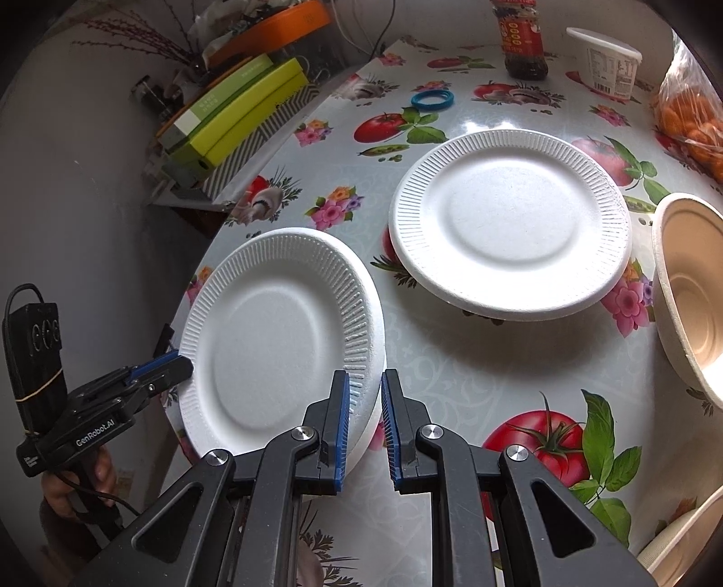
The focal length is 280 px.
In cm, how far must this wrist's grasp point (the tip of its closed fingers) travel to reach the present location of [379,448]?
4.8

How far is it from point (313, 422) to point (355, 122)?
362 millimetres

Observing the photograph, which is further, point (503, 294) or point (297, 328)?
point (297, 328)

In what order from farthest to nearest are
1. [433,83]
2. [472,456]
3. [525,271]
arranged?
[433,83] > [525,271] > [472,456]

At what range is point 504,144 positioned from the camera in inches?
7.13

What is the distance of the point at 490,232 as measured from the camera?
0.166m

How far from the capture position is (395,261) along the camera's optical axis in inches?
7.61

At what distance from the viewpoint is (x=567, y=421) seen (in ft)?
0.353

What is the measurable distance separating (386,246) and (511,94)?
275mm

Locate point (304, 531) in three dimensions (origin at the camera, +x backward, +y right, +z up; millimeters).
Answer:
(-134, -37, -146)

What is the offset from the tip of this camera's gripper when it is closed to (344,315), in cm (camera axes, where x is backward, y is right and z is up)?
(-1.7, -1.0, 3.2)

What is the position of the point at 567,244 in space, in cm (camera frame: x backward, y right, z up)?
(-13.7, 13.1, 4.0)

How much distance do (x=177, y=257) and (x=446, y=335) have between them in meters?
1.123

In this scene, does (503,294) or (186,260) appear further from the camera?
(186,260)

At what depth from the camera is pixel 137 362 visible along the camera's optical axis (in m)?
0.874

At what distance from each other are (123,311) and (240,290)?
3.347 feet

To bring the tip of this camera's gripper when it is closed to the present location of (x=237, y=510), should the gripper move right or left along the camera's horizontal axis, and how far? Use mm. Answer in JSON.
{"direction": "left", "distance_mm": 37}

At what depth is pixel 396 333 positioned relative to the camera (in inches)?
6.73

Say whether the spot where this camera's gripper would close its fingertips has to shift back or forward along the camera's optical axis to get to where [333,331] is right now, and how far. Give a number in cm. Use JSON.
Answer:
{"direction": "forward", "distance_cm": 2.0}

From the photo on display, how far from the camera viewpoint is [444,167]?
20.0 cm

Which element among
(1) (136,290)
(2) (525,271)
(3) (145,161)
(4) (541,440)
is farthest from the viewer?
(1) (136,290)

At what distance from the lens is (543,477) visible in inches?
2.04

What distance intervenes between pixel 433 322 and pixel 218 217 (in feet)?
3.159

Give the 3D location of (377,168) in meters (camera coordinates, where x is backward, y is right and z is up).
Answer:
(-0.247, 0.016, 0.135)

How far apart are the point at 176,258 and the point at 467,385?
114.7 cm

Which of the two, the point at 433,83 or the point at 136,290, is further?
the point at 136,290

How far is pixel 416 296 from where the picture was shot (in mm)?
176
